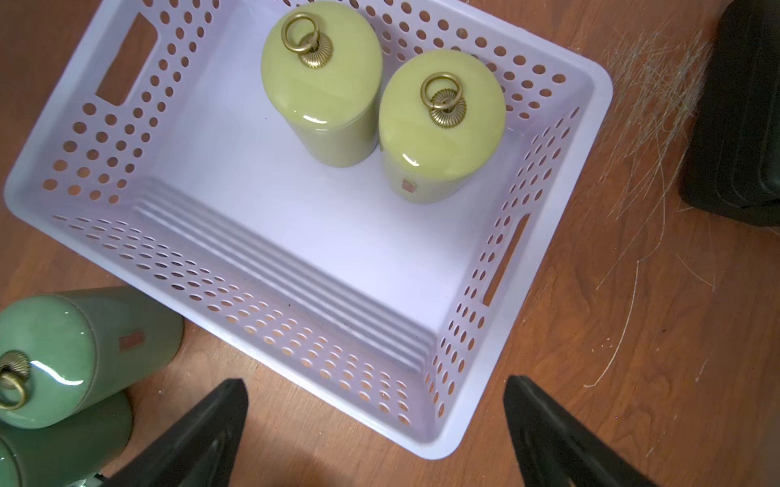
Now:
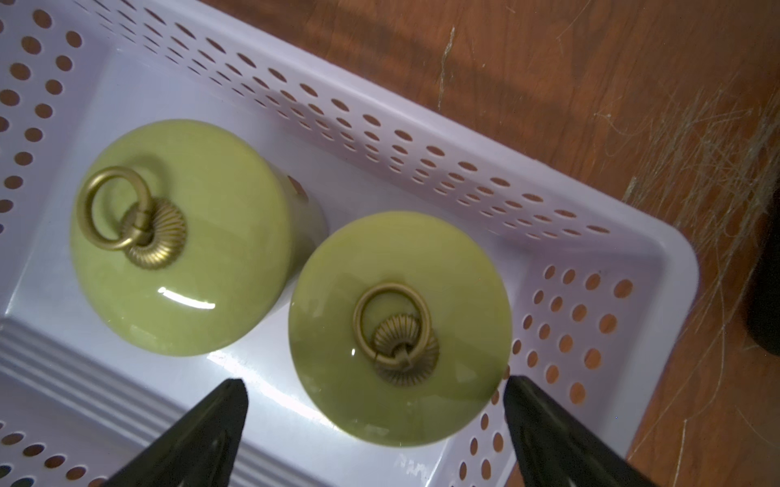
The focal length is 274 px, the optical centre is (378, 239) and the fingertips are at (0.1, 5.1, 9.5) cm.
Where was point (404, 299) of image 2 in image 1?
[450, 82]
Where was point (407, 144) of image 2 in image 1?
[444, 34]
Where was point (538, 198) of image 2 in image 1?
[523, 59]
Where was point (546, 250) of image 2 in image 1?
[532, 127]
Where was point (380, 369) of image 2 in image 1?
[432, 114]
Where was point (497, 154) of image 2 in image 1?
[497, 25]
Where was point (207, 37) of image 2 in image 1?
out of view
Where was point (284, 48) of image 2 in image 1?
out of view
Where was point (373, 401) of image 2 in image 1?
[427, 138]
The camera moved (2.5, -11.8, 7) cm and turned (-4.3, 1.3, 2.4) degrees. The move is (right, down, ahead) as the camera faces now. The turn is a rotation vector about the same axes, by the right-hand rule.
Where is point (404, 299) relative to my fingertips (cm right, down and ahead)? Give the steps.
Match in image 1: (450, 82)
Lens distortion: small, but non-square pixels can throw off triangulation
Depth by eye ≈ 8.6 cm
Right of the camera = (x - centre x) × depth / focal length = (404 - 378) × 8.6 / 274 = 0.8 cm
Down from the camera = (y - centre y) × depth / focal length = (299 - 239) × 8.6 / 274 = 1.9 cm
Offset = (right, down, depth) - fingertips = (0.8, 1.9, 8.6) - (0.1, 5.1, 9.5) = (0.7, -3.2, -0.9) cm
If I closed now, would that point be between the fingertips? no
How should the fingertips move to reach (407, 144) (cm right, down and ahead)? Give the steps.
Match in image 1: (444, 34)
Lens distortion: small, but non-square pixels can throw off triangulation
Depth by eye ≈ 12.0 cm
Right of the camera ≈ 1.3 cm
Down from the camera ≈ -3.9 cm
Offset = (right, down, depth) - fingertips = (1.3, -3.9, 12.0) - (0.1, 5.1, 9.5) = (1.2, -9.0, 2.5) cm
If I closed now, would that point be between the fingertips? no
